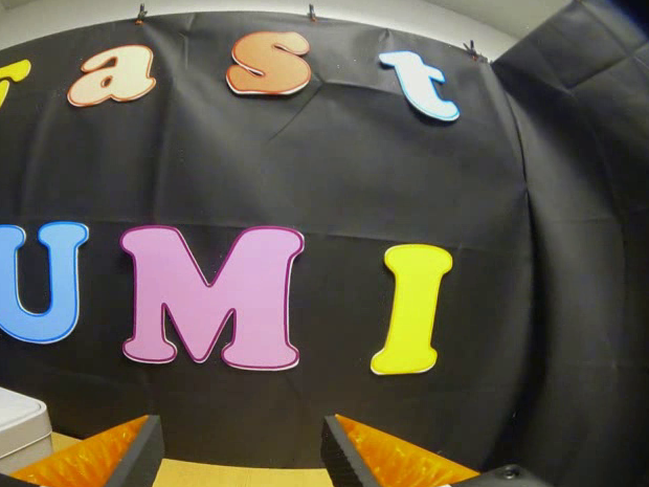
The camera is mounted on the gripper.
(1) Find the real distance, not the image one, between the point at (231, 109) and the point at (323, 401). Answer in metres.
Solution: About 0.700m
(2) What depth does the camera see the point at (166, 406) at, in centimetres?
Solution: About 54.2cm
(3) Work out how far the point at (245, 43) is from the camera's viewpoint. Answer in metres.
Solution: About 0.654m
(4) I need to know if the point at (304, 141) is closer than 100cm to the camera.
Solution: Yep
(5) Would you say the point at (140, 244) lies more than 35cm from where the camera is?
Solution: Yep
